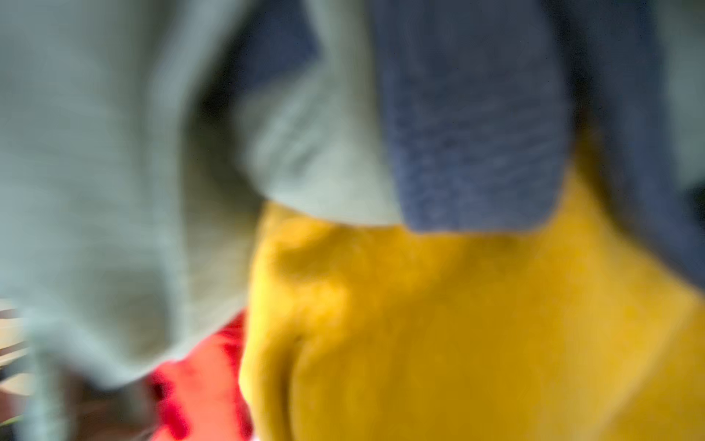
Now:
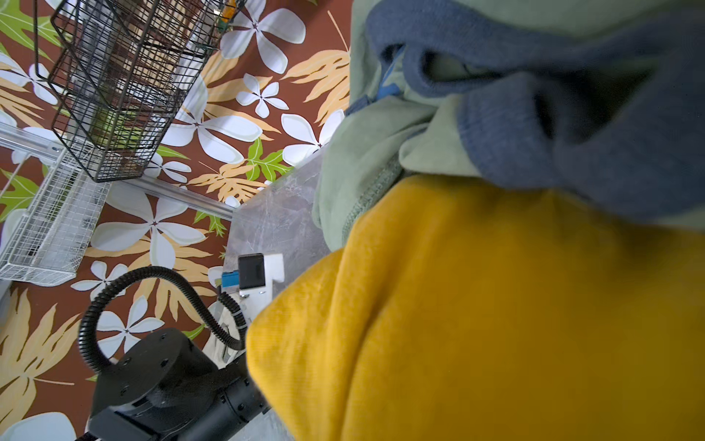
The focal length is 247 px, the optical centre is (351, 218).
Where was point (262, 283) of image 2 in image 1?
out of view
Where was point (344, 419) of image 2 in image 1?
moved
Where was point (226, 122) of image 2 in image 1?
out of view
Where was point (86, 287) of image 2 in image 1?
out of view
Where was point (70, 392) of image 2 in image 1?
out of view
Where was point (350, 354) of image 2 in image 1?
moved
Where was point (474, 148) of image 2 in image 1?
moved
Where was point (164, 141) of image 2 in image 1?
out of view
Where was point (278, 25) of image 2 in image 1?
out of view
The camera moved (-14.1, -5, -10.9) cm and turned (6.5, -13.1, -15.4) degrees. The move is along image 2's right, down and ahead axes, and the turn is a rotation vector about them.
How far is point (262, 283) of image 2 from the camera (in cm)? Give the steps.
In image 1: out of view, so can't triangulate
Depth by eye: about 25.1 cm
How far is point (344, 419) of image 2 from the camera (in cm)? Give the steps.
In image 1: it moved, so can't triangulate
Depth by eye: about 6.3 cm
